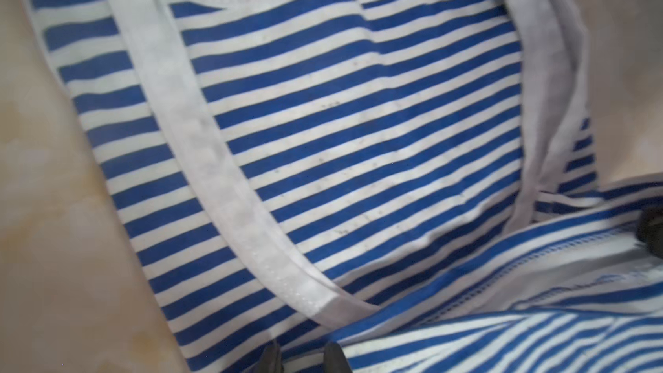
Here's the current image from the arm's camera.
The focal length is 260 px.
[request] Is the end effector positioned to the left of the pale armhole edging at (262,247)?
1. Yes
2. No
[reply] 2
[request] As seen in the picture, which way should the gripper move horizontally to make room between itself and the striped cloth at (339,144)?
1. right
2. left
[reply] 2
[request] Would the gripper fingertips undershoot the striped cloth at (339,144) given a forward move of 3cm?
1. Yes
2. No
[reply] 1
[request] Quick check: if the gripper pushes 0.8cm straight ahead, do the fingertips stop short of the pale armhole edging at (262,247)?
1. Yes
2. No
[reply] 1
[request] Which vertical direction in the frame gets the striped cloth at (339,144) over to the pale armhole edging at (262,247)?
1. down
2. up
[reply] 1
